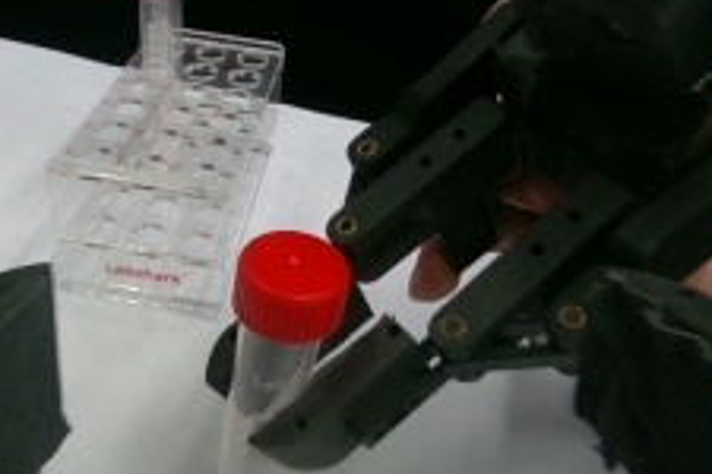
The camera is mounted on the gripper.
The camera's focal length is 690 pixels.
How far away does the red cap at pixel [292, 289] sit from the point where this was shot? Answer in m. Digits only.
0.123

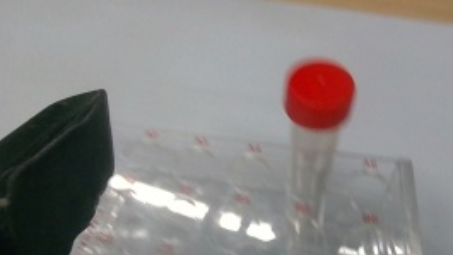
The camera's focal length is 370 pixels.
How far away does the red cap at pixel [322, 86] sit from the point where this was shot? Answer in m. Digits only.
0.109

